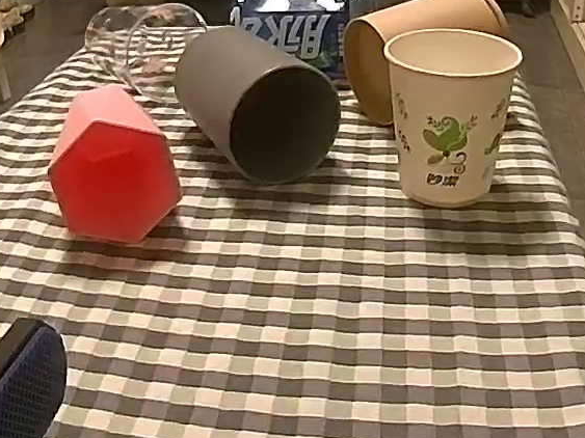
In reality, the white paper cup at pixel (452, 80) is six centimetres wide.
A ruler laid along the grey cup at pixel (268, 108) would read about eleven centimetres.
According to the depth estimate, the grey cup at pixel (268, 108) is thirty-eight centimetres from the camera.
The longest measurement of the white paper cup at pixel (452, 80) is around ten centimetres.
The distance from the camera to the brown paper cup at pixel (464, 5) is forty-one centimetres.
